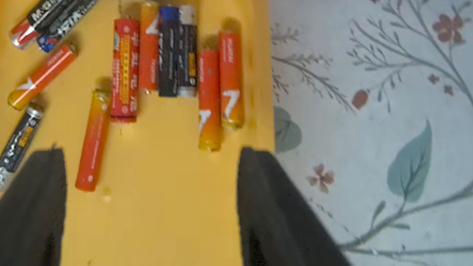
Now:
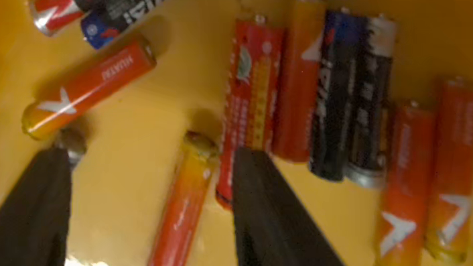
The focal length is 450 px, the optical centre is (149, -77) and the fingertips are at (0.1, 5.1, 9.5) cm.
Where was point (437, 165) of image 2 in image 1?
[220, 77]
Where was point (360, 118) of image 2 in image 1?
[178, 60]
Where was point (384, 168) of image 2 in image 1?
[195, 85]
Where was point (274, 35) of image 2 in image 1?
[131, 23]
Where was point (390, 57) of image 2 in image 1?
[190, 24]
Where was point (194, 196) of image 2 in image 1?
[99, 121]
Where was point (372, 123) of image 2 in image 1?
[185, 61]
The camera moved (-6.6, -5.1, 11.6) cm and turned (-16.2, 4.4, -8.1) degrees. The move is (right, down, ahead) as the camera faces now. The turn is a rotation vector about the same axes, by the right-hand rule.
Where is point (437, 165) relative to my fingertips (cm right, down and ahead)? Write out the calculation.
In image 1: (220, 77)
Lens distortion: small
Without the rotation = (220, 77) rotated by (16.2, -4.4, 8.1) degrees = (170, -51)
Parallax in x = 170 − 437 = -267 px
Pixels from centre = 170 − 149 = 21 px
Depth = (focal length × move right − pixels from centre × move ahead) / parallax = (450 × (-6.6) − 21 × 11.6) / (-267) = (-2970 − 243.6) / (-267) = -3213.6 / (-267) = 12.0 cm
Right of the camera ≈ 7.7 cm
Down from the camera ≈ 6.1 cm
Offset = (right, down, depth) − fingertips = (7.7, 6.1, 12.0) − (0.1, 5.1, 9.5) = (7.6, 1.0, 2.5) cm
Between the fingers? no
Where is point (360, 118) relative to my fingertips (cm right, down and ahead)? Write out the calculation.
In image 1: (178, 60)
Lens distortion: small
Without the rotation = (178, 60) rotated by (16.2, -4.4, 8.1) degrees = (133, -71)
Parallax in x = 133 − 360 = -227 px
Pixels from centre = 133 − 149 = -16 px
Depth = (focal length × move right − pixels from centre × move ahead) / parallax = (450 × (-6.6) − (-16) × 11.6) / (-227) = (-2970 − (-185.6)) / (-227) = -2784.4 / (-227) = 12.3 cm
Right of the camera ≈ 5.7 cm
Down from the camera ≈ 5.0 cm
Offset = (right, down, depth) − fingertips = (5.7, 5.0, 12.3) − (0.1, 5.1, 9.5) = (5.6, -0.1, 2.8) cm
Between the fingers? no
